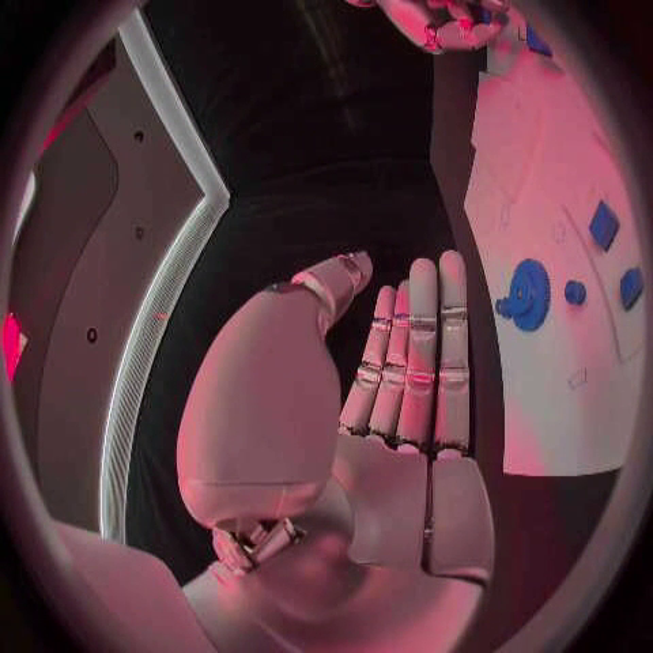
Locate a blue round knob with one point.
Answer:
(527, 294)

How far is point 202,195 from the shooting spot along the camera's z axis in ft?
3.770

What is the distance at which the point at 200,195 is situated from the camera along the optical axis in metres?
1.142
